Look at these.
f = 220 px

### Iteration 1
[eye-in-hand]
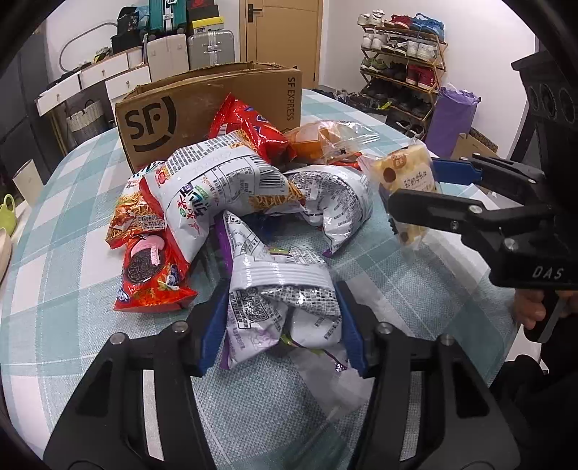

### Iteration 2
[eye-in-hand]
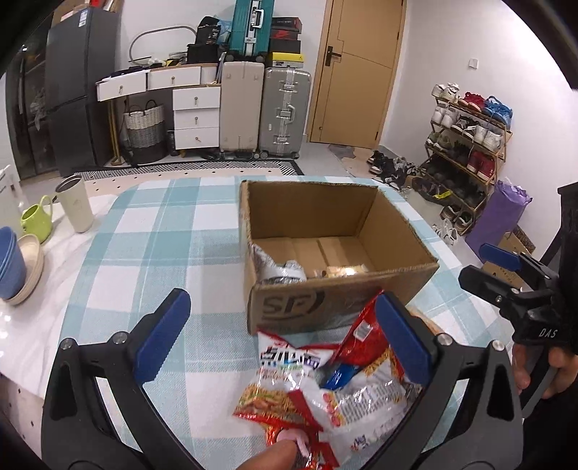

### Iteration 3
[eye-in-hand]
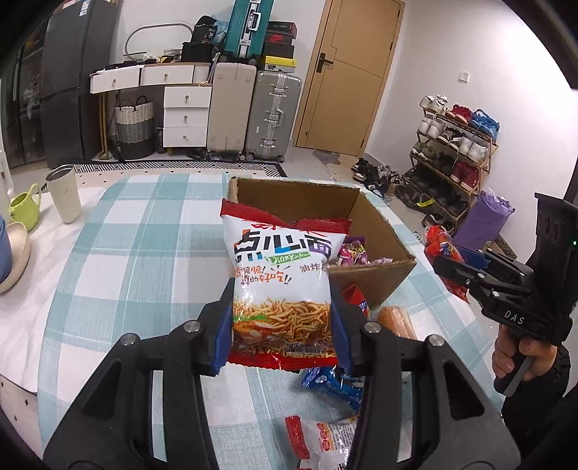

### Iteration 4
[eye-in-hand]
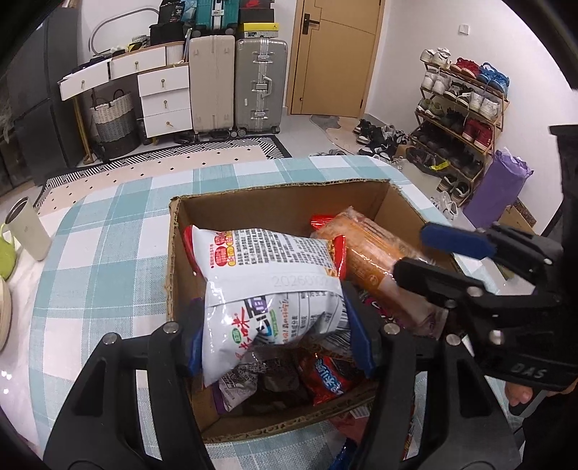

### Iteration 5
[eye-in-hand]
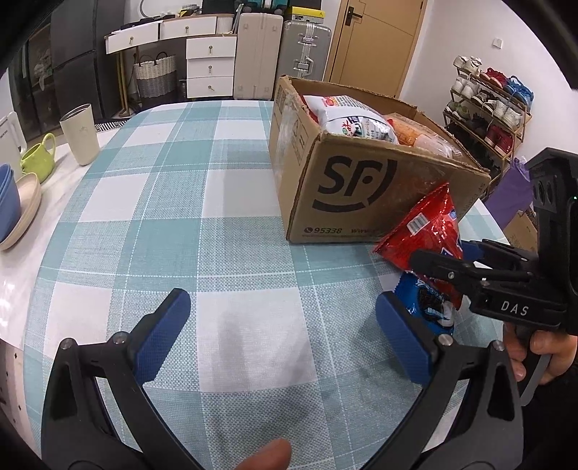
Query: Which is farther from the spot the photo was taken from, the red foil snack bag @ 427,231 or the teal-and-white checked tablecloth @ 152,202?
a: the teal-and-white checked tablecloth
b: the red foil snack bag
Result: a
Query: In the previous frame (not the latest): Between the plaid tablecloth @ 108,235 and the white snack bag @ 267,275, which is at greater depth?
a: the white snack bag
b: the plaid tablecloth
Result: b
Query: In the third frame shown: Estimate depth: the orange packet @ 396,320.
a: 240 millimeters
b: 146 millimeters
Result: a
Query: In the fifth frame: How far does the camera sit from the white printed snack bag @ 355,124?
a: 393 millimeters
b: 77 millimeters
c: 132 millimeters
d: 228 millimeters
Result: c
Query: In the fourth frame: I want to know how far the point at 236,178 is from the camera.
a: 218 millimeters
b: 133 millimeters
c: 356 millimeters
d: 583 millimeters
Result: c
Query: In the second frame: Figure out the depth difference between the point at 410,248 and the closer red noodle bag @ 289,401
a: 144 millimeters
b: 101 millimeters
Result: b
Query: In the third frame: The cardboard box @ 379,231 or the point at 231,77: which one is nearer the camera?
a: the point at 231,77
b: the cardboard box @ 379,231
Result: b
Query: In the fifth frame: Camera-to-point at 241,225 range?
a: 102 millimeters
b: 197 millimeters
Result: b
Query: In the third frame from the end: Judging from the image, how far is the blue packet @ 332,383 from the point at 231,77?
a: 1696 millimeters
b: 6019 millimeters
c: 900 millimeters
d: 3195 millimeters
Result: a
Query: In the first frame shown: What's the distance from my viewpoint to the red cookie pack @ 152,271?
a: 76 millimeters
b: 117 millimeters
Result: b
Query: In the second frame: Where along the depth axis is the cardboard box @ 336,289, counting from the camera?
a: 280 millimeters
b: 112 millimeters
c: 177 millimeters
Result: c
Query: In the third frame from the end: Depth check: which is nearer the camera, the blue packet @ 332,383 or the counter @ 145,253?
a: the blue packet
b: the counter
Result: a
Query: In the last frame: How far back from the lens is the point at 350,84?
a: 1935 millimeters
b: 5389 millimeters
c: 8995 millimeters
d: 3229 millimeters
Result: a
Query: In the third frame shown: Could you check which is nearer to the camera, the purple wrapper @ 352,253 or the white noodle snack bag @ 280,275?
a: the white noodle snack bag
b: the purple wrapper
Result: a
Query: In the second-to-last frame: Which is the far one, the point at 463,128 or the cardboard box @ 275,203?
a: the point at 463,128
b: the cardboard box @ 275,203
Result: a
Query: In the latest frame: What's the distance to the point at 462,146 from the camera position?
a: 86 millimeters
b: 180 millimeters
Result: b
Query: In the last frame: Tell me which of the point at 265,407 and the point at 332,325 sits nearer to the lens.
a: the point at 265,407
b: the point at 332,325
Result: a
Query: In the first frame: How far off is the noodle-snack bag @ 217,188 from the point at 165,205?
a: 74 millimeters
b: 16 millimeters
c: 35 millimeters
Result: c
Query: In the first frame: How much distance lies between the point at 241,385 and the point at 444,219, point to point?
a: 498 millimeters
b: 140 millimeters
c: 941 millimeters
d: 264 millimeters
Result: b
